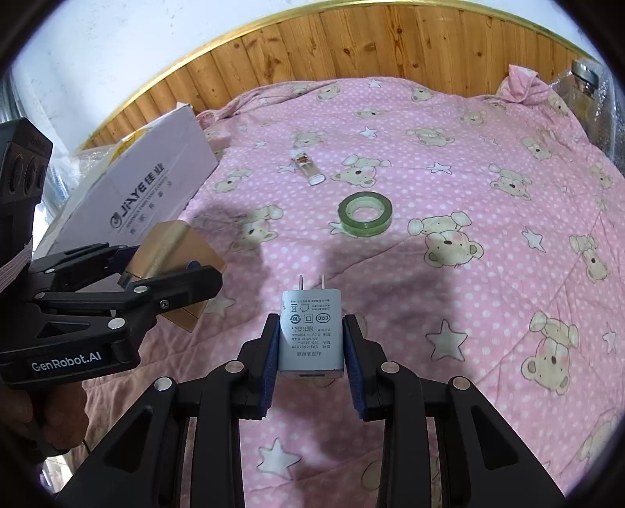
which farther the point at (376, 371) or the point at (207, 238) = The point at (207, 238).
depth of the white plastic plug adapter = 107 millimetres.
